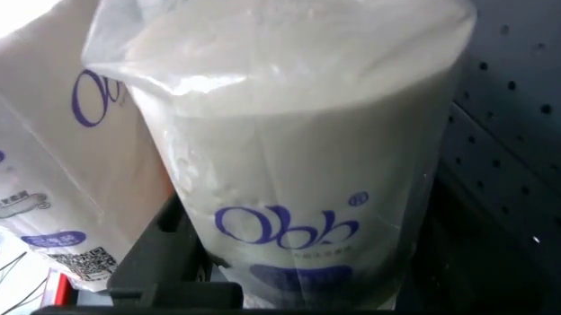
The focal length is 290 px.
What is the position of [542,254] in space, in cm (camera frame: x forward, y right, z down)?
(20.3, 18.3, 6.8)

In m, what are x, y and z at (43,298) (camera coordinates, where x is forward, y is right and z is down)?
(0.187, -0.151, 0.090)

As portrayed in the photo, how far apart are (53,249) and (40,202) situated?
33 millimetres

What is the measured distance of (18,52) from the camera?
91mm

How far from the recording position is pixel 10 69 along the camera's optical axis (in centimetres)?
9.0

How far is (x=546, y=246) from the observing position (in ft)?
0.655

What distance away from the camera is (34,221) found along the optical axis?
0.125m

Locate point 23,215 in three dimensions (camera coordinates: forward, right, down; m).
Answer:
(0.122, -0.106, 0.024)

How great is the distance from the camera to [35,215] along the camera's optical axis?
0.407 ft

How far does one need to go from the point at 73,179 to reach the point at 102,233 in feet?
0.131

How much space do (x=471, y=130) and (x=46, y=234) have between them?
0.292 m

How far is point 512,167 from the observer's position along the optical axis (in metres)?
0.213

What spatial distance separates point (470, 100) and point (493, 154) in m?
0.047

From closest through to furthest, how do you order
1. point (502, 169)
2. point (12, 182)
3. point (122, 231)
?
1. point (12, 182)
2. point (122, 231)
3. point (502, 169)

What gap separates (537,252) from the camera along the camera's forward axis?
0.206 m

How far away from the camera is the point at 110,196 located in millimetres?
143

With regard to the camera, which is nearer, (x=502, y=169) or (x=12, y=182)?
(x=12, y=182)

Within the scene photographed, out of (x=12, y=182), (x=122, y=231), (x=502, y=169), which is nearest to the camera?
(x=12, y=182)

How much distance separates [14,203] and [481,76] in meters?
0.290

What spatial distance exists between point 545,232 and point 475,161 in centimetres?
6.8

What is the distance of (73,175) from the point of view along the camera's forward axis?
0.121 m
